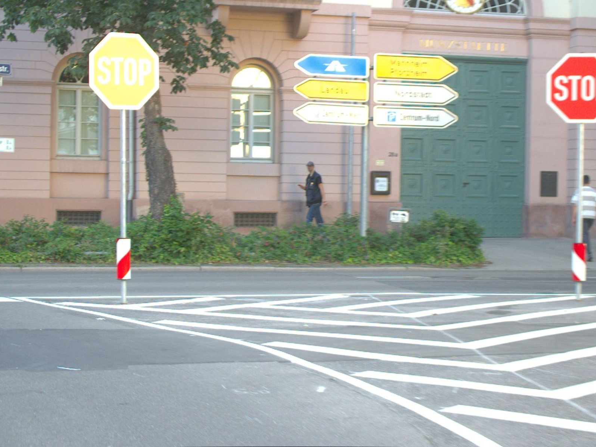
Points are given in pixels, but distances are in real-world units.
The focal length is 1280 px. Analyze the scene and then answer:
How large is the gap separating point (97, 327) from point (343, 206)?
17.8 meters

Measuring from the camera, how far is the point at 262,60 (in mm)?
29965

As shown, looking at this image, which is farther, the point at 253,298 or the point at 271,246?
the point at 271,246

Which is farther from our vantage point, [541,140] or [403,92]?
[541,140]

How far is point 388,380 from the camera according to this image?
989 cm

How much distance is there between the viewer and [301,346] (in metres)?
11.6

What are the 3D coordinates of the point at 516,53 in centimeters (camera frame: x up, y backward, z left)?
(425, -3215, -549)

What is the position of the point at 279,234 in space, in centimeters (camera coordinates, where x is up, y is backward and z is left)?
(-21, -2552, 37)

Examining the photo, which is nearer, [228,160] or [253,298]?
[253,298]

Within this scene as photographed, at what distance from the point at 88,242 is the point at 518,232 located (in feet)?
42.2

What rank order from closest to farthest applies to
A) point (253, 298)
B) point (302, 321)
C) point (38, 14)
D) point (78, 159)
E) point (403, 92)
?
point (302, 321) < point (253, 298) < point (38, 14) < point (403, 92) < point (78, 159)

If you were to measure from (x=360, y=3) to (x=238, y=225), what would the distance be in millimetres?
8165

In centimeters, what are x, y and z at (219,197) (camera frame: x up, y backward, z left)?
(59, -2952, 180)

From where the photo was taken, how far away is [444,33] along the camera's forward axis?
104 ft

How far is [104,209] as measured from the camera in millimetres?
29497

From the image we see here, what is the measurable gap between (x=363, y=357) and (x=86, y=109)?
19.9 metres

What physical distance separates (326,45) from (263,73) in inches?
126

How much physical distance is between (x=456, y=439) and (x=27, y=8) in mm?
17829

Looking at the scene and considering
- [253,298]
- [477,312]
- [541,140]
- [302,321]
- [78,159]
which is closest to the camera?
[302,321]

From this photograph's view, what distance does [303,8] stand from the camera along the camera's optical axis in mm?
29379

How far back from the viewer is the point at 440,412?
851cm

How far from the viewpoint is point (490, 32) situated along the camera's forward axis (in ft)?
105

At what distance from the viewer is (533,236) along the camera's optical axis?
32001mm
